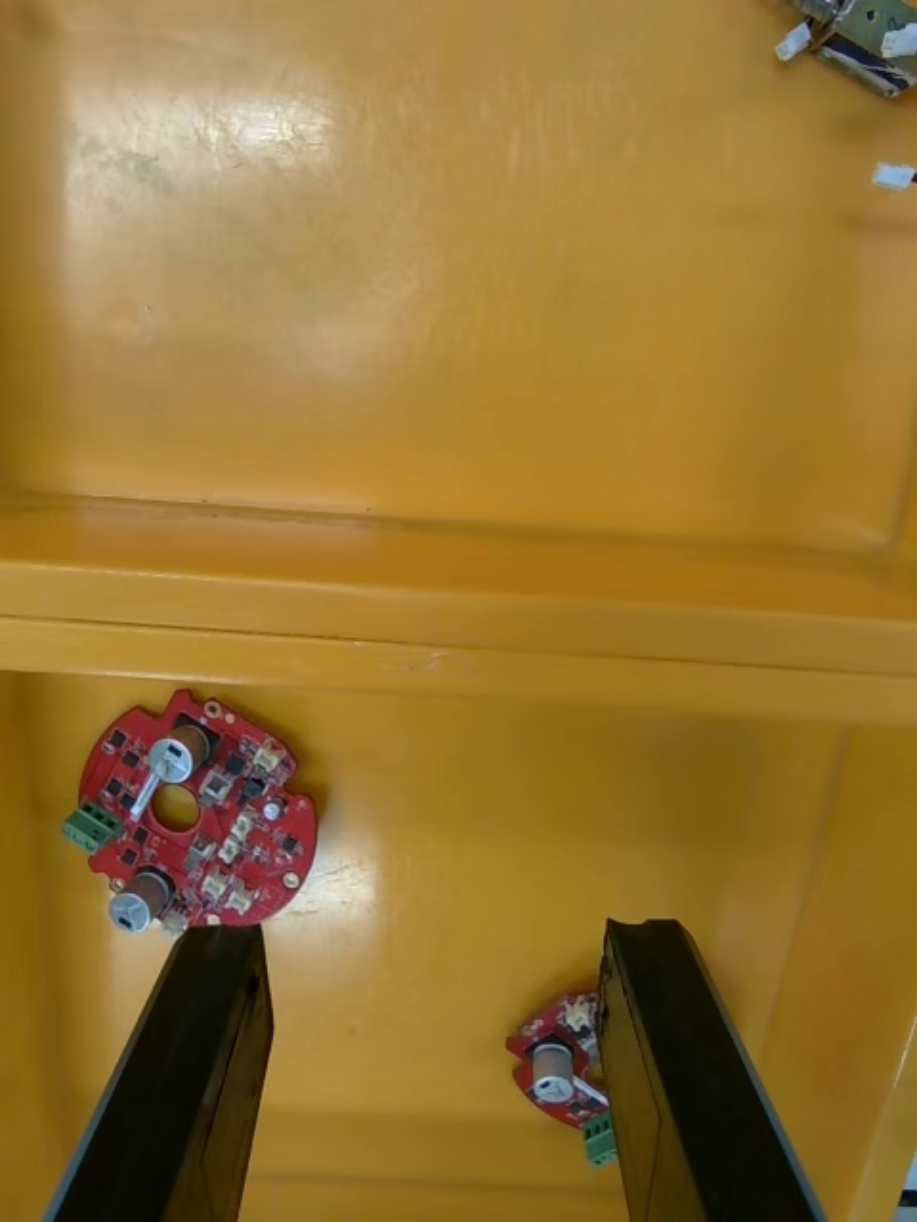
Which is shorter in length in real life, the circuit board at 249,846 or the silver cylinder at 144,898? Answer in JSON.
Answer:
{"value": "silver cylinder"}
In the camera's frame, what displacement brings the circuit board at 249,846 to where the silver cylinder at 144,898 is? Give left/right, up/down and forward/back. (Unit: centimetres) Positive means right and up and forward. Answer in JSON.
Answer:
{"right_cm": -3.6, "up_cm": -1.7, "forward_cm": -0.5}
